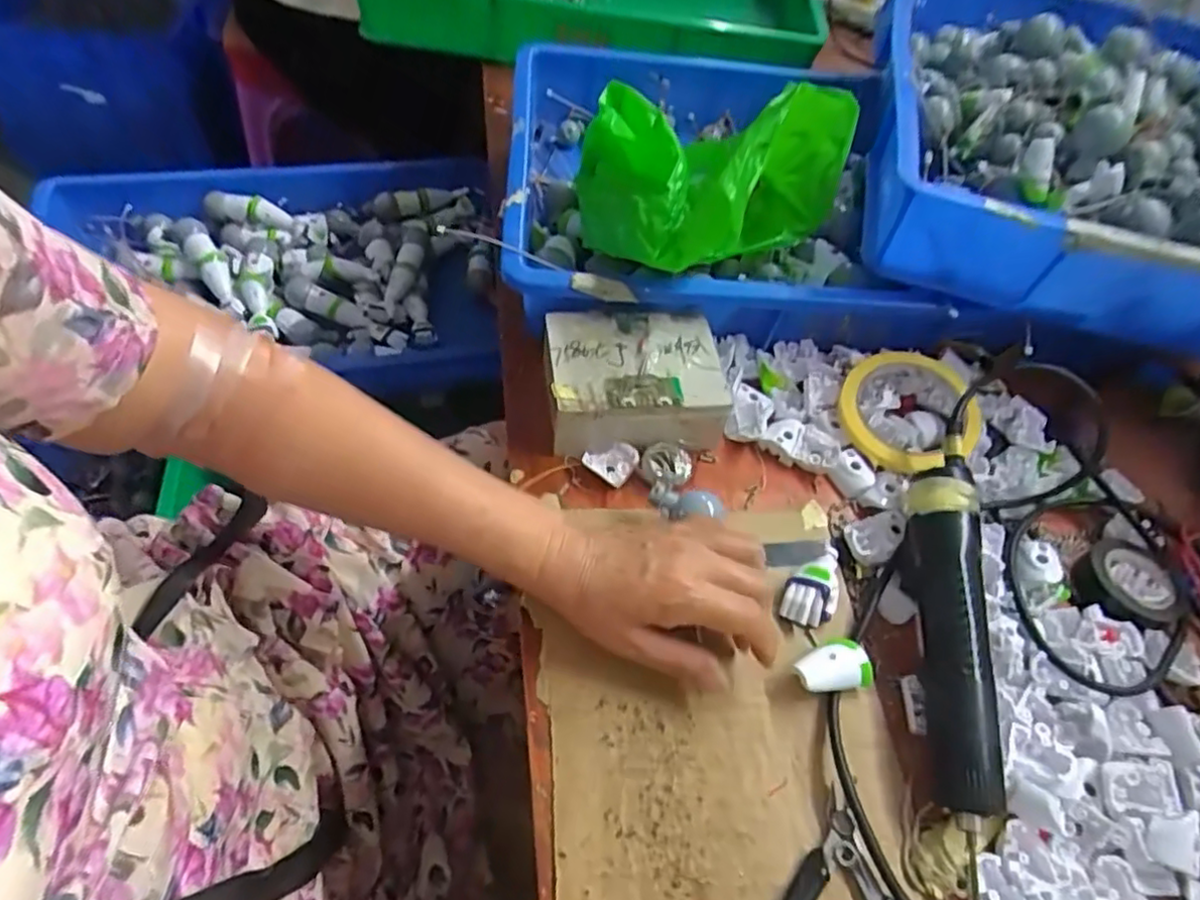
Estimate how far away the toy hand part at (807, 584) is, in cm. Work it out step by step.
Edge pixels: (827, 545), (803, 629)
True span: about 5.4 cm
Span in the image = sqrt((827 - 803)^2 + (629 - 545)^2) = 87 px
Focal length: about 660 px
Distance = focal length * true span / span in the image = 660 * 5.4 / 87 = 41.0 cm
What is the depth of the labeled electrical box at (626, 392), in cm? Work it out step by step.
Edge pixels: (548, 382), (728, 384)
True span: about 13.1 cm
Span in the image = sqrt((728 - 548)^2 + (384 - 382)^2) = 180 px
Distance = focal length * true span / span in the image = 660 * 13.1 / 180 = 48.0 cm
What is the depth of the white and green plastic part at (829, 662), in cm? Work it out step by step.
Edge pixels: (793, 666), (872, 666)
True span: about 4.6 cm
Span in the image = 872 - 793 = 79 px
Distance = focal length * true span / span in the image = 660 * 4.6 / 79 = 38.4 cm
